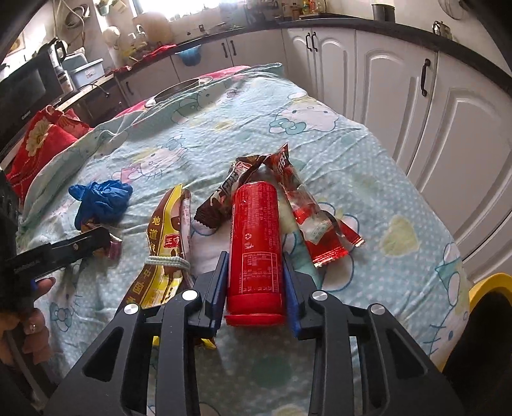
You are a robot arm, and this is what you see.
From the camera's view, does putting your hand on the left side of the red wrapper near (324, 246) and pushing move the red wrapper near (324, 246) toward the brown wrapper near (214, 211)? No
From the camera's view, which side of the red wrapper near (324, 246) faces away from the brown wrapper near (214, 211), left or right, so a sideways reach there won't hit the brown wrapper near (214, 211)? Right
Rotate this image 180 degrees: would the brown wrapper near (214, 211) then appear higher than the red can near (255, 299)? No
Of the red can near (255, 299) and the brown wrapper near (214, 211), is the red can near (255, 299) the one that isn't nearer the camera? No
